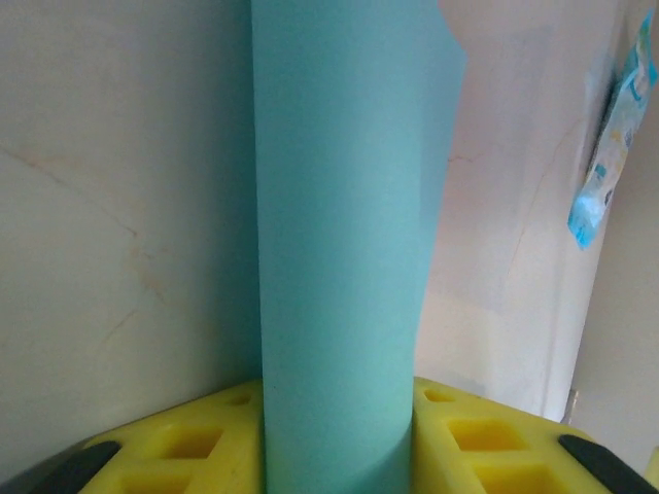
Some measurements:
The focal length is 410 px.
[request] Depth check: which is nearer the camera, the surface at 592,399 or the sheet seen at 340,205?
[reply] sheet seen at 340,205
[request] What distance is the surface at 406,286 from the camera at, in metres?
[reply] 0.068
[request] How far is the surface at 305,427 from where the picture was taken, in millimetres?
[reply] 64
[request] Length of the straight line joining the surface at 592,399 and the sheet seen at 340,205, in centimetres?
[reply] 63.5
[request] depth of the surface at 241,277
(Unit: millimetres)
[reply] 85
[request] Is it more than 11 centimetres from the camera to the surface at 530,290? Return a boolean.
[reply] true
